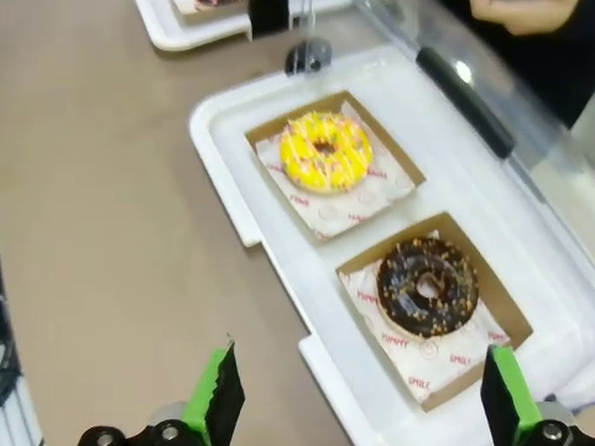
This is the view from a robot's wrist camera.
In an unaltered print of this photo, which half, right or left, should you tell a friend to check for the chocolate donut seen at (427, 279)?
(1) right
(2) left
1
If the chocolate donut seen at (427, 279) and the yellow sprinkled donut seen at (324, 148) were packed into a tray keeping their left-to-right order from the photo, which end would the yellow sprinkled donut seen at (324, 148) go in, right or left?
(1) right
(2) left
2
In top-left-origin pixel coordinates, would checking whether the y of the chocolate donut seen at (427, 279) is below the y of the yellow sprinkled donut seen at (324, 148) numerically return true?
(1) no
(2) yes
1
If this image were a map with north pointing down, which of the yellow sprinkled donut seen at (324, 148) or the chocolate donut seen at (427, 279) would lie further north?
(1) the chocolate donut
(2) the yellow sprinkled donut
1
